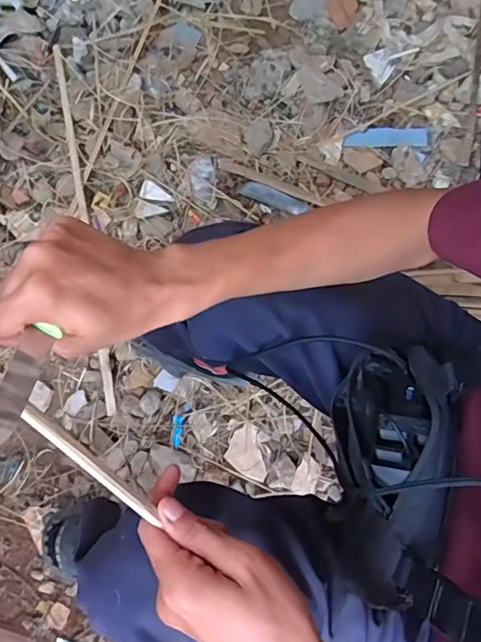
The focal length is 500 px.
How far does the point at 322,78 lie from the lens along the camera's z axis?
1149mm

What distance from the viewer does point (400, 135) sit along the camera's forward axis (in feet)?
3.752

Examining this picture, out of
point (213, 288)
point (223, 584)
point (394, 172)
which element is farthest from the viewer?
point (394, 172)

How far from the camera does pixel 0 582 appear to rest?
977 millimetres

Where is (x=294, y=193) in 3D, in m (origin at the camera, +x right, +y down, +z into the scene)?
(0.119, -0.279, 1.099)

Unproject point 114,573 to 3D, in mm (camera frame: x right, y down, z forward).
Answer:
(-107, 214, 425)

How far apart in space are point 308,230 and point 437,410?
0.615ft

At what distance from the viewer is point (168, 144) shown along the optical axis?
1.149 meters

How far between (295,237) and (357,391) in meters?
0.175

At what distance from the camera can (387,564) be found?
0.426 meters

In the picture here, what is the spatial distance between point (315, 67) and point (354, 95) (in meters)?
0.109

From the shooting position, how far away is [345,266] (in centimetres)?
44.3

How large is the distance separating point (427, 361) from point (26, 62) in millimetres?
1179

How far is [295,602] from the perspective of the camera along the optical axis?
311 mm

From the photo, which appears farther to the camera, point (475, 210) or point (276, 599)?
point (475, 210)

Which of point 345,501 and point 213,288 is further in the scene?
point 345,501

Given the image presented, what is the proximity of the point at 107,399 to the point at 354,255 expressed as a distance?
0.716 metres

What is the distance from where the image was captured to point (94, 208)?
1.106m

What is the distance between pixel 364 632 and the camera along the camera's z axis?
479 millimetres

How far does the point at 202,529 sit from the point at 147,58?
1153 mm

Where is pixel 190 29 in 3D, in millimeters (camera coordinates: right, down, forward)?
(-121, -699, 1207)

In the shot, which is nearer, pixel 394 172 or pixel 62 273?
pixel 62 273

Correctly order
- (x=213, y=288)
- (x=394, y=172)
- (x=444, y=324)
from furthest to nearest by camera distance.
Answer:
(x=394, y=172), (x=444, y=324), (x=213, y=288)
